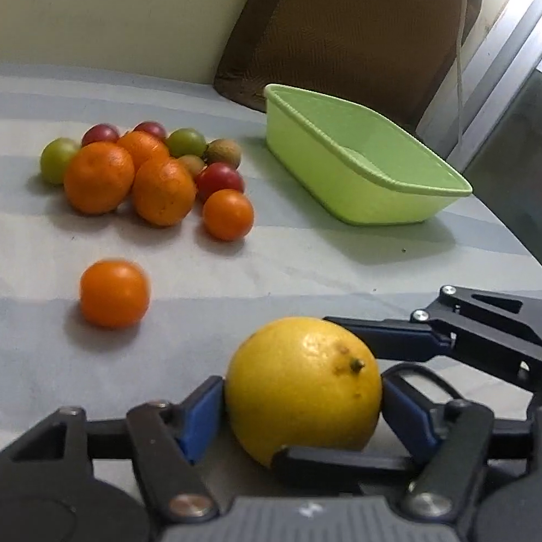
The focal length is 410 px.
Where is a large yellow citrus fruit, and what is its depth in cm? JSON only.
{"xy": [302, 389], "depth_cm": 12.2}
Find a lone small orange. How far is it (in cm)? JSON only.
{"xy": [113, 294], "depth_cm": 15.2}
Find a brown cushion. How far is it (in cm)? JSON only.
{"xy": [349, 6], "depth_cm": 44.1}
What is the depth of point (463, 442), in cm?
7.8
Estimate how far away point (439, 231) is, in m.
0.392
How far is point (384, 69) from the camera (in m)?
0.552
